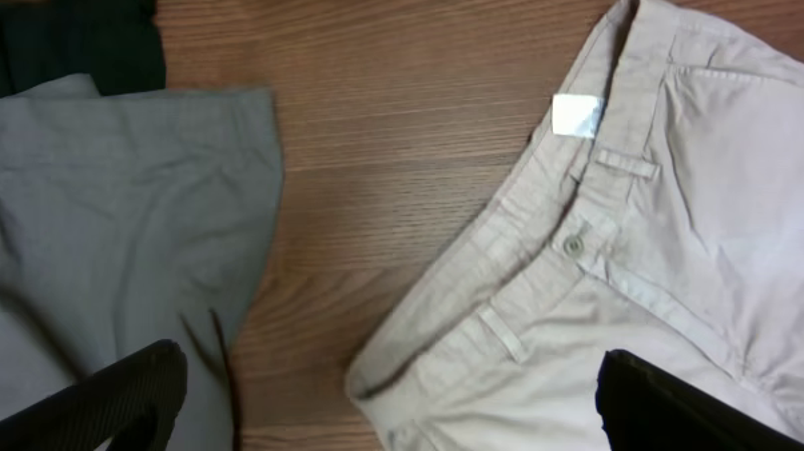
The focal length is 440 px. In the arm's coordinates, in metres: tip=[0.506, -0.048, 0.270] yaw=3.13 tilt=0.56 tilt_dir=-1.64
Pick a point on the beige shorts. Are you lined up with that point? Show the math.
Beige shorts: pixel (637, 248)
Spot straight below the gripper: (382, 285)
Gap right in the picture ~ 0.210 m
Gap up in the picture ~ 0.032 m
Picture right, in the arm's axes = (cos(yaw), sin(yaw)) = (cos(3.13), sin(3.13)) = (-1.000, 0.012)
Picture up, in the arm's axes = (-sin(yaw), cos(yaw)) = (-0.012, -1.000)
Move = gap right * picture right + gap up * picture up = 0.210 * (-1.000, 0.012) + 0.032 * (-0.012, -1.000) = (-0.210, -0.029) m
Target = tip + move = (0.506, -0.048) + (-0.210, -0.029) = (0.296, -0.077) m
Length of the move = sqrt((-0.210)**2 + (-0.029)**2) = 0.212 m
Lined up (within 0.02 m)? 0.212 >= 0.02, so no
